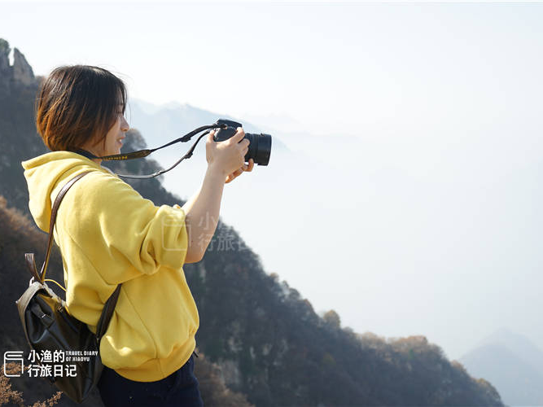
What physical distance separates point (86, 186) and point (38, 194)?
0.79 ft

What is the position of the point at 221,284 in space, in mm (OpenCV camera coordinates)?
(-3394, 5439, 32991)

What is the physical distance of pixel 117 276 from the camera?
124 cm

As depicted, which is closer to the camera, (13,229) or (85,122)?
(85,122)

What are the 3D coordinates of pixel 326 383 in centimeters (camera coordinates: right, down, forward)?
(375, 1240, 3382)

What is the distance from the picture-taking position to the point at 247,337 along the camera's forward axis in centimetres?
3284

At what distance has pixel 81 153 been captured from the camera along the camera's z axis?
4.67 ft

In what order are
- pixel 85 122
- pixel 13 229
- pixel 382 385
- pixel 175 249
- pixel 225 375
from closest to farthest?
pixel 175 249 → pixel 85 122 → pixel 13 229 → pixel 225 375 → pixel 382 385

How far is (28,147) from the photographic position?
3194 cm

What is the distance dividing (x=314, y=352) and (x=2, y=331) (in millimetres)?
25834

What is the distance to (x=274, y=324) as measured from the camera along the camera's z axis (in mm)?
34344

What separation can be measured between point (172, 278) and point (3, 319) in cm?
1409

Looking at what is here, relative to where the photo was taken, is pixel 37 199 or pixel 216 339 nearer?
pixel 37 199

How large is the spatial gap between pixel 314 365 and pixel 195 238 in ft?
115

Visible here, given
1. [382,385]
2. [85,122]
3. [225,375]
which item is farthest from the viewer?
[382,385]

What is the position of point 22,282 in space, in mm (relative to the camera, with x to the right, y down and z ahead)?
(-7728, 2461, 15222)

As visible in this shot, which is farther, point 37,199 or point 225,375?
point 225,375

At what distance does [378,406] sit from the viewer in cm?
3590

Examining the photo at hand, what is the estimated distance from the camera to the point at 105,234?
117cm

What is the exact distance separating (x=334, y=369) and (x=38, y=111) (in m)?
35.8

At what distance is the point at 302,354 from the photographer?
113 feet

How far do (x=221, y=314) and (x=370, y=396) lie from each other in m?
13.0

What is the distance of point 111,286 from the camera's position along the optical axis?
4.17ft
